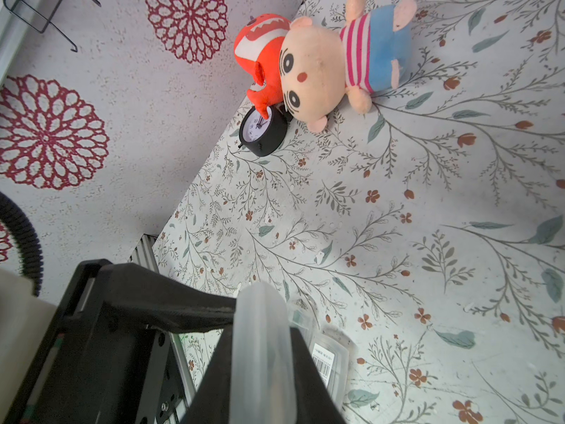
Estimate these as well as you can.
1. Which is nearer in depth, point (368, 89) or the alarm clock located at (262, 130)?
point (368, 89)
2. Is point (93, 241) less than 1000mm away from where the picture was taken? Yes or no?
yes
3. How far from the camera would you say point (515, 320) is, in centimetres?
approx. 21.0cm
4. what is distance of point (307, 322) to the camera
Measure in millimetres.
approx. 291mm
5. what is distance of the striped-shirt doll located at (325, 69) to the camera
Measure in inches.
approx. 12.2in
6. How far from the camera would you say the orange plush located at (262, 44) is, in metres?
approx. 0.413m
